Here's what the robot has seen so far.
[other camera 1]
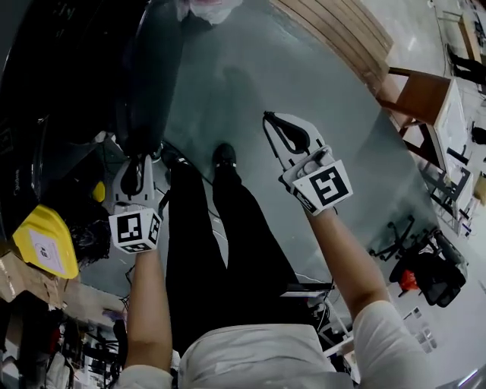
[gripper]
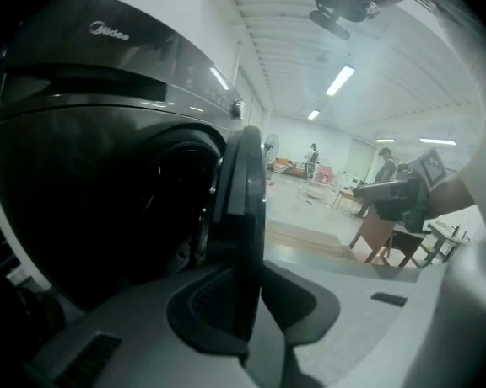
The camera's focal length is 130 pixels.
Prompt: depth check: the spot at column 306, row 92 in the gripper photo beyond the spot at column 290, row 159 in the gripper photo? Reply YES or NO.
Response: NO

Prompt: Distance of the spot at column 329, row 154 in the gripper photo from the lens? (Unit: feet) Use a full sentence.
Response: The camera sees the spot at column 329, row 154 in the gripper photo at a depth of 16.9 feet.

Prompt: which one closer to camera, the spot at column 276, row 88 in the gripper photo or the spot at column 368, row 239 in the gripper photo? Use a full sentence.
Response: Between the spot at column 276, row 88 in the gripper photo and the spot at column 368, row 239 in the gripper photo, the one that comes first in depth is the spot at column 368, row 239 in the gripper photo.

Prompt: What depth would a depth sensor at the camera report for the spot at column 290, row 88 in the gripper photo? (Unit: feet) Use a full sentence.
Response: The spot at column 290, row 88 in the gripper photo has a depth from the camera of 10.4 feet.

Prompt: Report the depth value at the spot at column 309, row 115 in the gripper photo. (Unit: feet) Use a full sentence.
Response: By my estimate, the spot at column 309, row 115 in the gripper photo is 15.6 feet from the camera.

